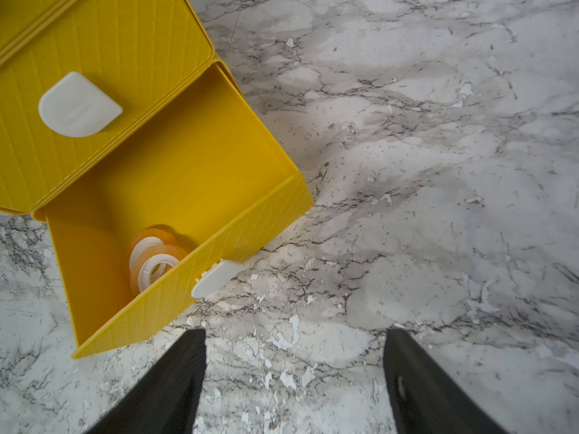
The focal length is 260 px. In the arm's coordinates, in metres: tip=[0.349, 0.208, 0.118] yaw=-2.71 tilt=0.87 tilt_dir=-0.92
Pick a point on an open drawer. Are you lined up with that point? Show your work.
Open drawer: at (235, 227)
Where the gripper would land, going straight down: (325, 329)
Error right in the picture ~ -0.047 m
Error up in the picture ~ 0.057 m
Picture right, in the arm's axes = (cos(yaw), sin(yaw)) = (cos(-2.71), sin(-2.71)) = (-0.908, -0.418)
Picture up, in the arm's axes = (-sin(yaw), cos(yaw)) = (0.418, -0.908)
Move = error right * picture right + error up * picture up = -0.047 * (-0.908, -0.418) + 0.057 * (0.418, -0.908) = (0.067, -0.032) m
Goal = tip + move = (0.349, 0.208) + (0.067, -0.032) = (0.416, 0.176) m
Distance to move = sqrt(0.067**2 + (-0.032)**2) = 0.074 m
Lined up (within 0.02 m)? 0.074 >= 0.02, so no
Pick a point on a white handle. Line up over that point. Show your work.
White handle: at (80, 105)
Where the gripper would land, going straight down: (325, 329)
Error right in the picture ~ -0.129 m
Error up in the picture ~ 0.119 m
Picture right, in the arm's axes = (cos(yaw), sin(yaw)) = (cos(-2.71), sin(-2.71)) = (-0.908, -0.418)
Picture up, in the arm's axes = (-sin(yaw), cos(yaw)) = (0.418, -0.908)
Move = error right * picture right + error up * picture up = -0.129 * (-0.908, -0.418) + 0.119 * (0.418, -0.908) = (0.167, -0.054) m
Goal = tip + move = (0.349, 0.208) + (0.167, -0.054) = (0.516, 0.154) m
Distance to move = sqrt(0.167**2 + (-0.054)**2) = 0.176 m
Already lined up (within 0.02 m)? 0.176 >= 0.02, so no
